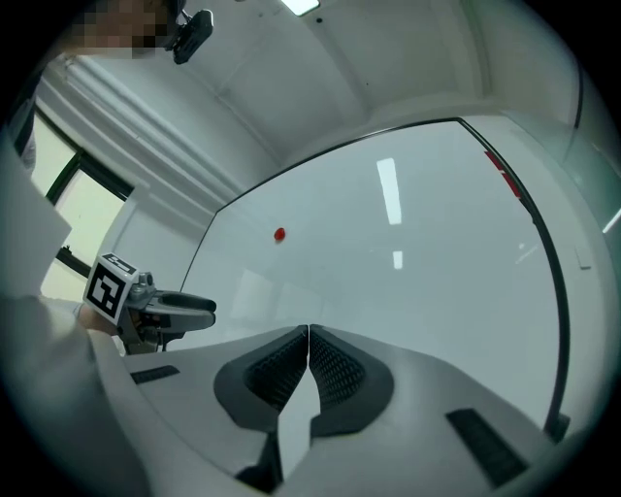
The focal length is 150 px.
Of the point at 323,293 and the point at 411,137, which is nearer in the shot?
the point at 323,293

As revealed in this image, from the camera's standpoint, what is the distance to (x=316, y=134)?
5.232ft

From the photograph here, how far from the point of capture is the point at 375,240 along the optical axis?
19.4cm

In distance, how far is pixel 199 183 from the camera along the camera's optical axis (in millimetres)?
1033

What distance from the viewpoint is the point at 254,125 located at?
150.6 centimetres

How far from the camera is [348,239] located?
22.0 centimetres

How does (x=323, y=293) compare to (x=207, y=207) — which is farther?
(x=207, y=207)

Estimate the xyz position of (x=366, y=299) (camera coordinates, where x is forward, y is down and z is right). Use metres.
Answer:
(0.167, 0.058, 0.067)

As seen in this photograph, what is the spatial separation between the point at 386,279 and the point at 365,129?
5.967ft

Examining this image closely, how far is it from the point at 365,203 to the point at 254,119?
2167 mm

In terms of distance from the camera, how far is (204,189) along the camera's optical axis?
1083 millimetres

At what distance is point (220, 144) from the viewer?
3.770 ft

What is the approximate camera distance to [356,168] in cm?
29.0

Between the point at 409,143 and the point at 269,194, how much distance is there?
1.400ft

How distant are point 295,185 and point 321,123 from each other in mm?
1755

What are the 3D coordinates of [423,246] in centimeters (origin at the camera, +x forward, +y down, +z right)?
(15.5, -0.7, 13.9)

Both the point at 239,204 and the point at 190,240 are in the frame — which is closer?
the point at 239,204

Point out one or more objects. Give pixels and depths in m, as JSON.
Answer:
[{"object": "red magnet", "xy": [280, 235], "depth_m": 0.312}]
